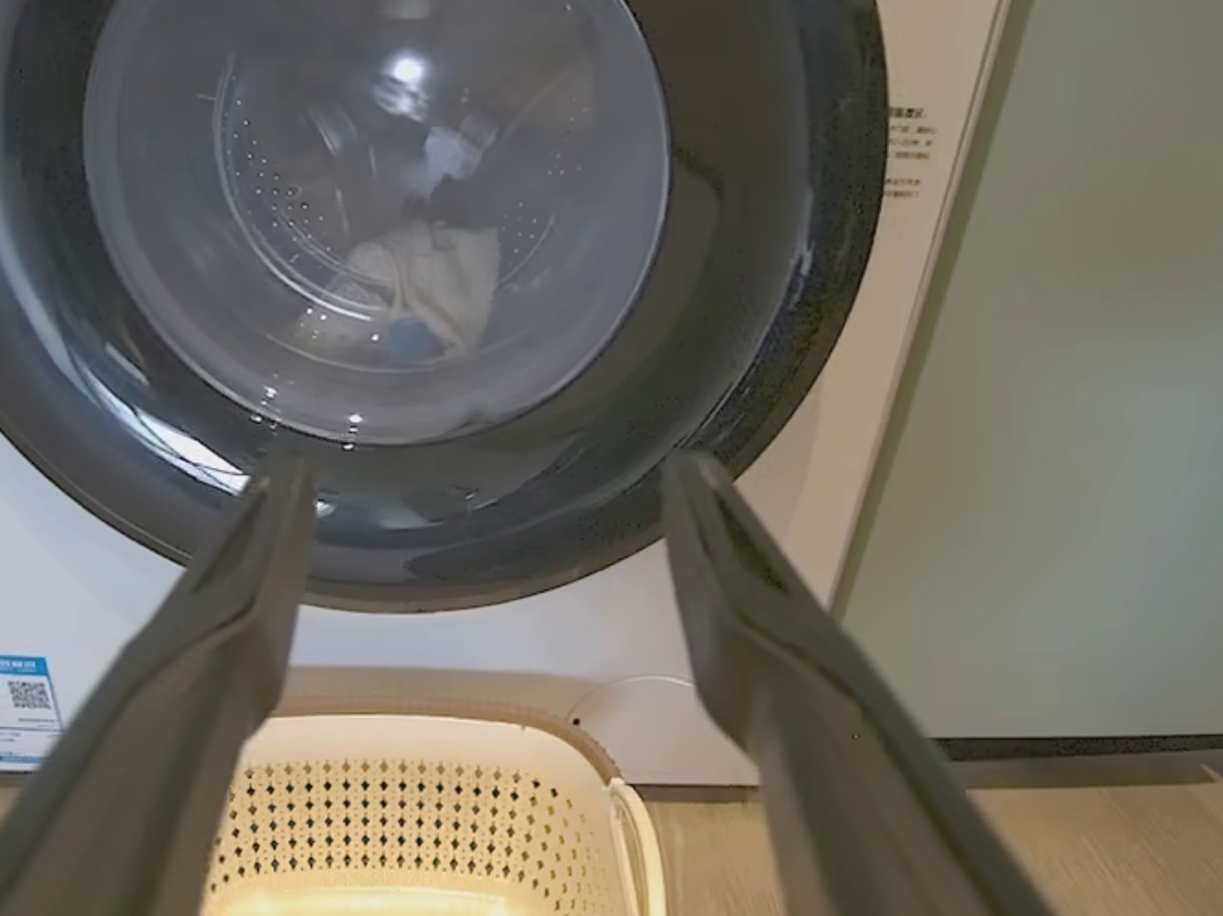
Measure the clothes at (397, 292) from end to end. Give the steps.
True size ≈ 8.7 cm
Opposite edges: (337, 286), (490, 303)
Size in the image = √((490 - 337)² + (303 - 286)²) = 154 px
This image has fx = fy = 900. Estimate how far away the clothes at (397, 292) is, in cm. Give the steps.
Depth = focal length × true size / size in the image = 900 × 8.7 / 154 = 50.8 cm
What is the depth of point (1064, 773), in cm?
72.6
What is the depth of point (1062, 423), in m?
0.528
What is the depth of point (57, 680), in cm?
61.4
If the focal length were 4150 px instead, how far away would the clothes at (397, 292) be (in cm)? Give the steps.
Depth = focal length × true size / size in the image = 4150 × 8.7 / 154 = 234.4 cm
